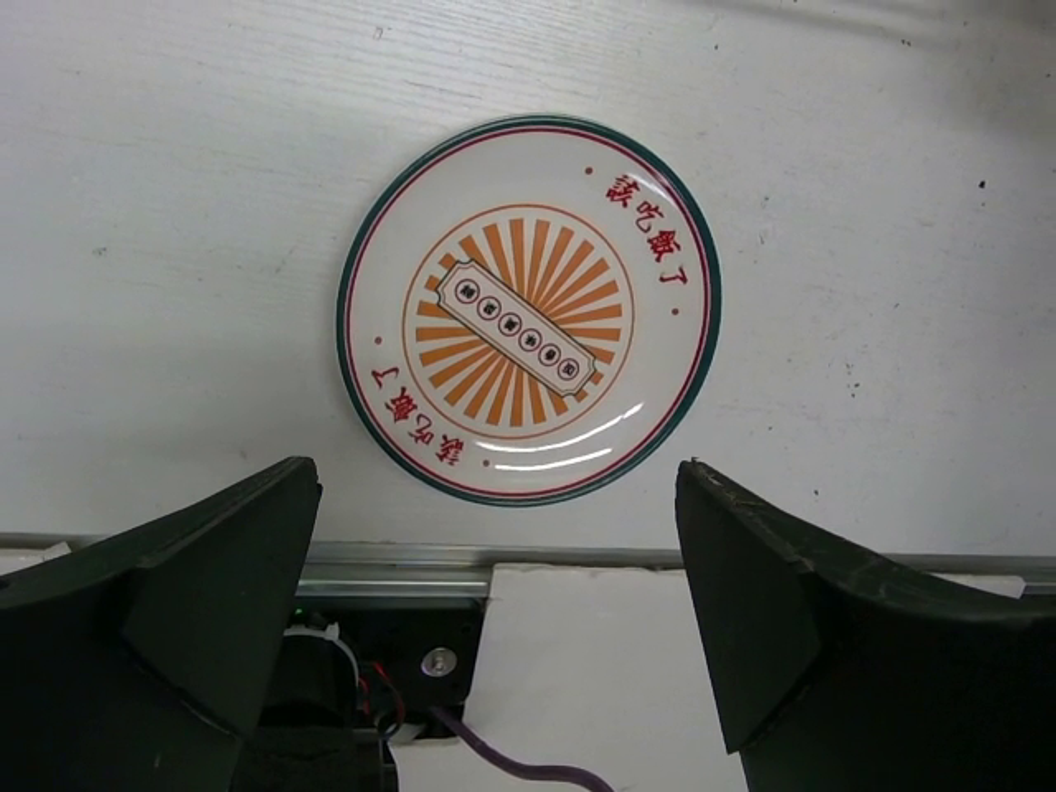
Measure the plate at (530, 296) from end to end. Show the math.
Real size: about 17.8 cm
Endpoints: (528, 117), (528, 504)
Size in pixels = 504 - 117 = 387 px
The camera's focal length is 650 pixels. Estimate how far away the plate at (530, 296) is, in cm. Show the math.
Depth = focal length * real size / size in pixels = 650 * 17.8 / 387 = 29.9 cm
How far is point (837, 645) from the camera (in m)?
0.074
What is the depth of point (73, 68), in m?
0.238
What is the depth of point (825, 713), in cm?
7.7
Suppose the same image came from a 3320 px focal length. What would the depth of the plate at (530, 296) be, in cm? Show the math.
Depth = focal length * real size / size in pixels = 3320 * 17.8 / 387 = 152.7 cm
